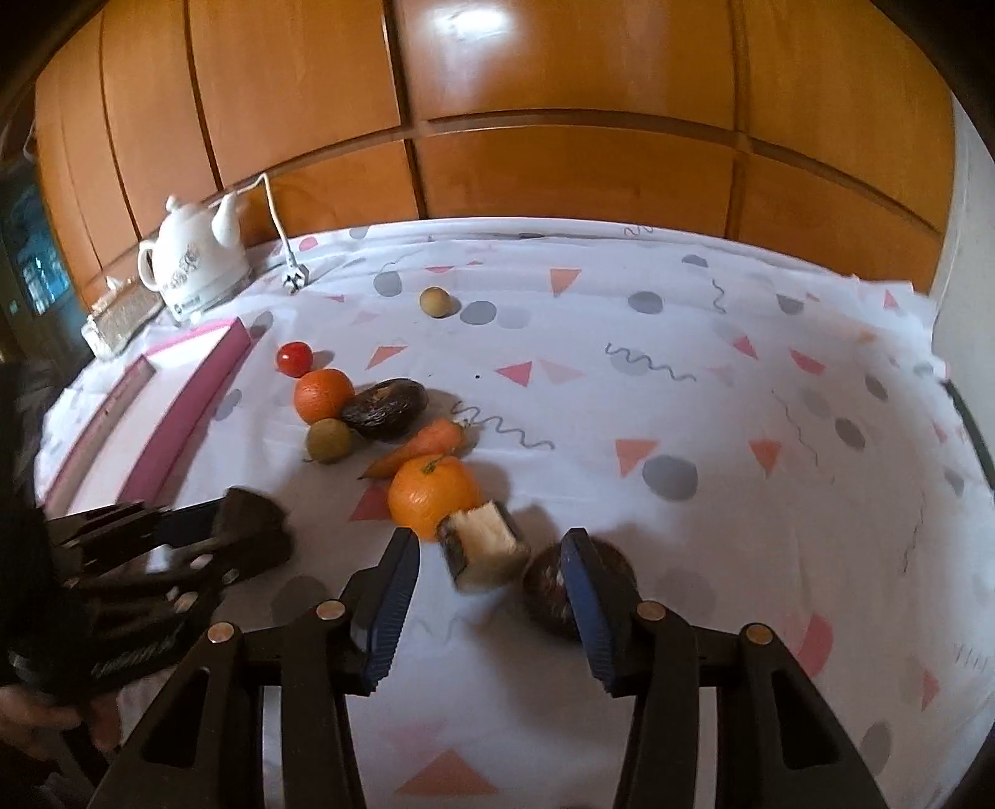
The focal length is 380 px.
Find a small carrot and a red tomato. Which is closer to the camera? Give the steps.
Small carrot: pixel (440, 436), depth ≈ 19.0 cm
Red tomato: pixel (295, 358), depth ≈ 25.5 cm
Compare the depths: 19.0 < 25.5
Closer to the camera: small carrot
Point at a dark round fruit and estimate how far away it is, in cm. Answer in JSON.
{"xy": [547, 605], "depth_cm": 12.4}
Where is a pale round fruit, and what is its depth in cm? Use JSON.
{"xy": [329, 439], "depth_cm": 19.3}
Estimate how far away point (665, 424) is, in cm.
20.1
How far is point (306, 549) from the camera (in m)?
0.163
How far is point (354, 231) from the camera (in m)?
0.421
